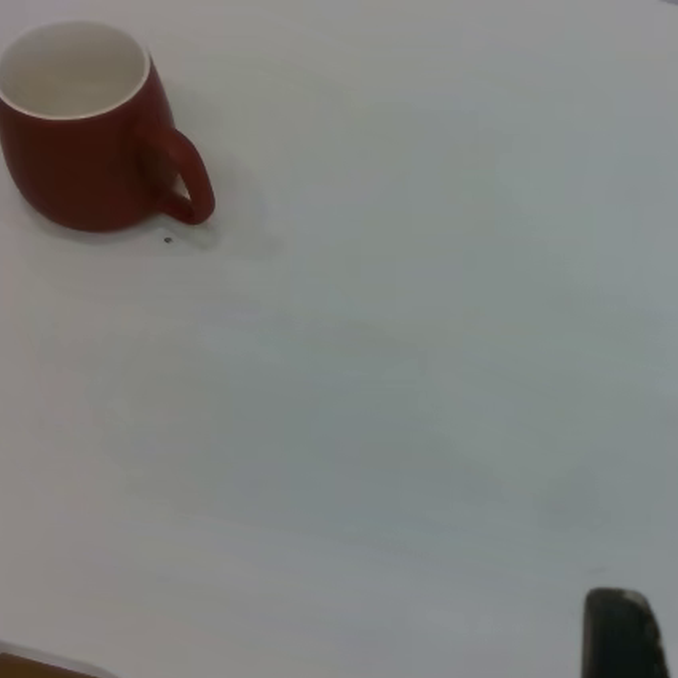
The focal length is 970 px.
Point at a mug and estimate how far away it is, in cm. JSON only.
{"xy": [90, 137], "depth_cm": 50.6}
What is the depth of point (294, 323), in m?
0.550
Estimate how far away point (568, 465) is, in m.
0.519
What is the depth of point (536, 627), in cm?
47.2
